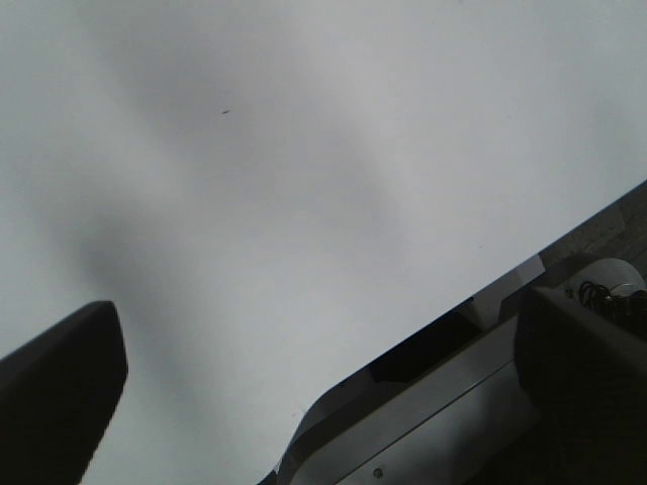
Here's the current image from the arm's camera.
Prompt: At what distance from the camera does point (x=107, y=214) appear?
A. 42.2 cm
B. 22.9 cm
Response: B.

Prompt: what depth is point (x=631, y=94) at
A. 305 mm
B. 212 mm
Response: A.

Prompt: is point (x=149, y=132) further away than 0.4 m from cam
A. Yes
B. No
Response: B.

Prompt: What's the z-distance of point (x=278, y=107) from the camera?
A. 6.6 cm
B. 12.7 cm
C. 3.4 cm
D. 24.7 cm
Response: D.

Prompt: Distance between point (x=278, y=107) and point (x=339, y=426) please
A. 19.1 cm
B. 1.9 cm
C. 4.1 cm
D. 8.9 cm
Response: A.

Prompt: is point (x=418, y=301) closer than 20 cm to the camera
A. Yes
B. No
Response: B.

